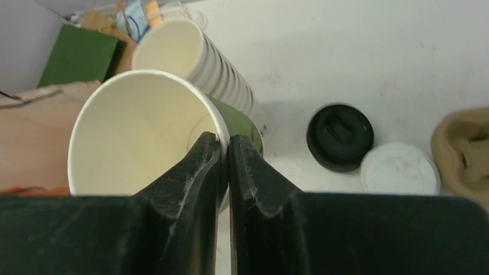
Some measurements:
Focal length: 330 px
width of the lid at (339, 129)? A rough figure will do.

Around 82 mm, I'd say.

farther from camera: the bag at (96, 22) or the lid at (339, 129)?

That's the bag.

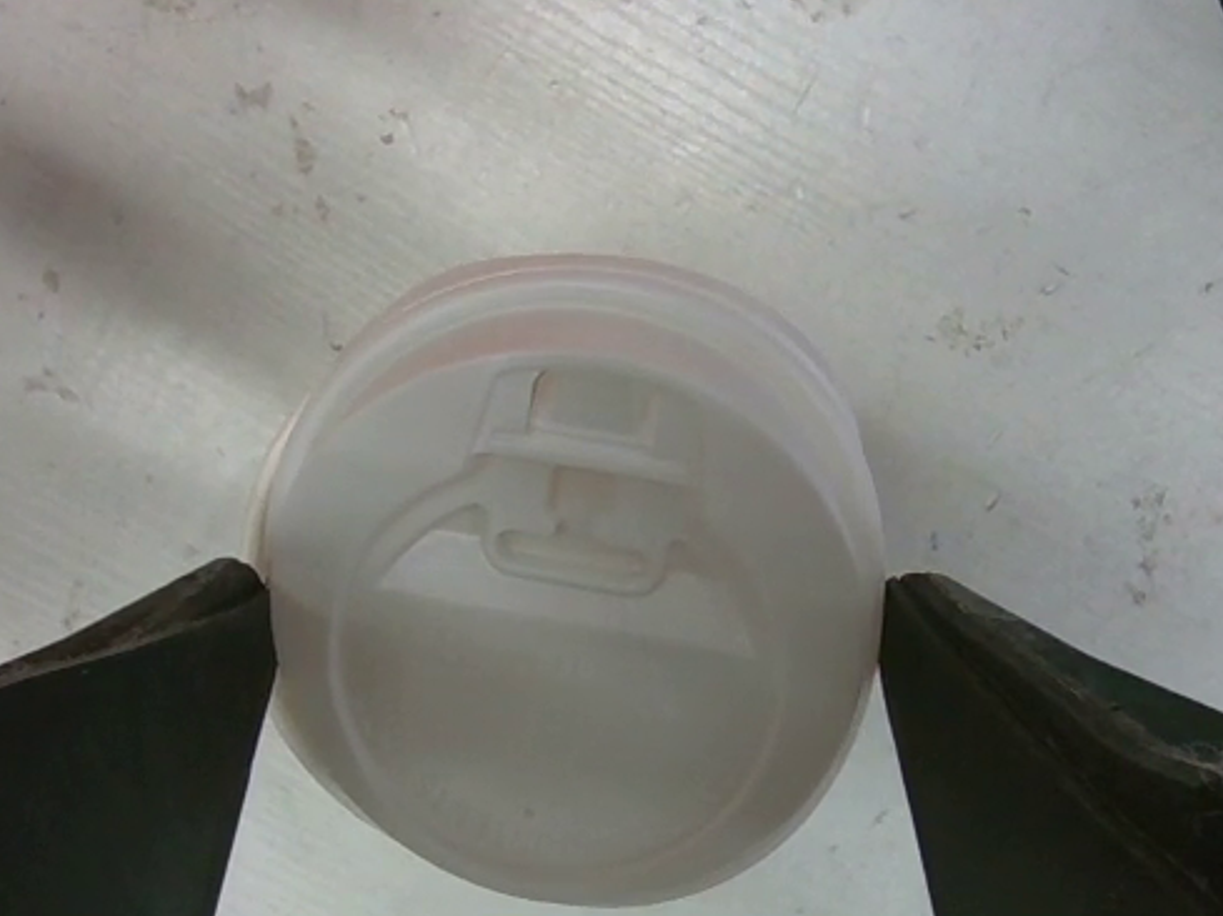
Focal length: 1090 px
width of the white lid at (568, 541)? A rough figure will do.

Around 76 mm, I'd say.

